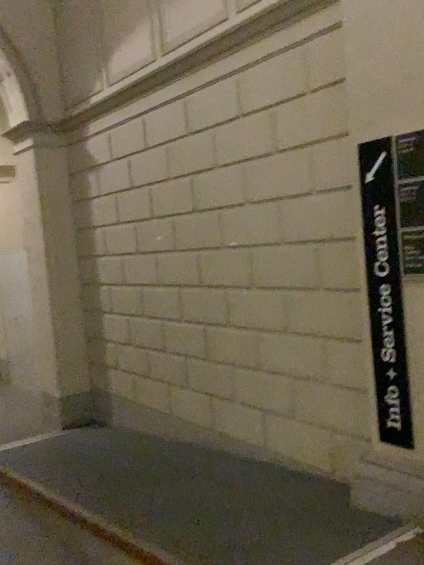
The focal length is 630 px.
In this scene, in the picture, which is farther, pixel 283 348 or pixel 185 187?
pixel 185 187

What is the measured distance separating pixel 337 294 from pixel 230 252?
1.04 metres

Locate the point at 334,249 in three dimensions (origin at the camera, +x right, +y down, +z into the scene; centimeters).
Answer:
(69, -18, 354)

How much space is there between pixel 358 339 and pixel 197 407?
73.8 inches

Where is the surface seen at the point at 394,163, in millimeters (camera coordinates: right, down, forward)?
(847, -554, 2919)

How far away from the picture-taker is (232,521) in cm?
331

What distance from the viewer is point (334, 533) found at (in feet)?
9.75

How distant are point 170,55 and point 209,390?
8.30ft

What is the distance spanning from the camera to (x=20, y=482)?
4.51 m

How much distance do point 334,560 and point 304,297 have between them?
5.05ft

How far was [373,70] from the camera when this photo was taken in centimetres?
297

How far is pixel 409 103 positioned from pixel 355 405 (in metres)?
1.65

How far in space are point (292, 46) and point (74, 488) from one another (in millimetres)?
3086

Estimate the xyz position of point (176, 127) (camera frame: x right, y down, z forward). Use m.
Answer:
(-0.27, -1.17, 4.80)

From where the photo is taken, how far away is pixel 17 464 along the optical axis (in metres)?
4.95

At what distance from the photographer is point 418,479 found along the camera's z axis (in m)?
2.93

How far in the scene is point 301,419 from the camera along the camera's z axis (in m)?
3.91

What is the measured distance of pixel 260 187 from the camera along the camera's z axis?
4.04 meters

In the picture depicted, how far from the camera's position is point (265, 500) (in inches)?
140
